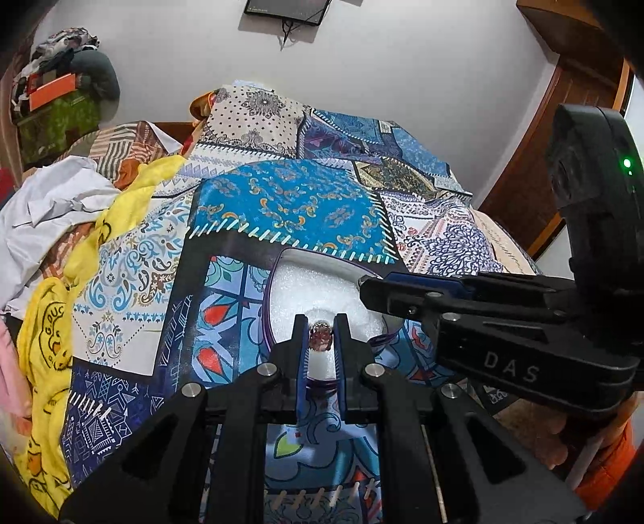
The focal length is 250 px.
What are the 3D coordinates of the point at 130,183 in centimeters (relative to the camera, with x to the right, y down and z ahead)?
(-55.5, -22.1, 52.8)

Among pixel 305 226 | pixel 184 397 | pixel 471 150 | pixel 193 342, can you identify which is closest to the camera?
pixel 184 397

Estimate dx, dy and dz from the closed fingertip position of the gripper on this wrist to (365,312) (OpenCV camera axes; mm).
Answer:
(30, 3, 43)

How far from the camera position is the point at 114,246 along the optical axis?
16.9cm

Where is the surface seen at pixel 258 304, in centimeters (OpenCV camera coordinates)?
(-4.7, 3.2, 17.4)

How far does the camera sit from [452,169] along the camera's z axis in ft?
5.734

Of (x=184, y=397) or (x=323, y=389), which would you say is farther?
(x=323, y=389)

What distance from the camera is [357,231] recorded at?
27.4 cm

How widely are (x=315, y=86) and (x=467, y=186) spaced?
1.594 metres

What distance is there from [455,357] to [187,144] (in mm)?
664

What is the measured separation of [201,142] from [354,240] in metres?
0.407

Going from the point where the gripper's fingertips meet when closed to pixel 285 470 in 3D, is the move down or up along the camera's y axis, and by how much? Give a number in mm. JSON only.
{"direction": "down", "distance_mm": 78}

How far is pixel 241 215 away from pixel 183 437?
0.192 m

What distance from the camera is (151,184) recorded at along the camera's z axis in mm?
310

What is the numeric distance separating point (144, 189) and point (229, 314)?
0.893 ft

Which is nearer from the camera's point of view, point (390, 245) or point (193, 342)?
point (193, 342)

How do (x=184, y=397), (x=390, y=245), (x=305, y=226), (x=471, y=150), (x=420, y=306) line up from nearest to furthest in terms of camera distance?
1. (x=184, y=397)
2. (x=420, y=306)
3. (x=305, y=226)
4. (x=390, y=245)
5. (x=471, y=150)

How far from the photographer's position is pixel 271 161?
1.030 ft

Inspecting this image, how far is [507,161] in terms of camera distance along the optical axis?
1.635m

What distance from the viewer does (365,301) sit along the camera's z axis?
0.461ft

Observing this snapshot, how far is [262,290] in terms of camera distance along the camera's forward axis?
0.596 ft

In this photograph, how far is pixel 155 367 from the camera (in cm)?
13.1

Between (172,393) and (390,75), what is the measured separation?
1650mm

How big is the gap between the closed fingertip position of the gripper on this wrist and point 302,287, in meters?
0.050

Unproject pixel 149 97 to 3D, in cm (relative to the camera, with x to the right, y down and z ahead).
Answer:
(-99.8, -93.3, 92.1)

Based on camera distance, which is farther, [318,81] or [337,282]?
[318,81]

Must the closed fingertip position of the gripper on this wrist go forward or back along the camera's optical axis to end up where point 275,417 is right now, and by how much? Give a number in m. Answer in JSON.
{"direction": "back", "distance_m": 0.064}
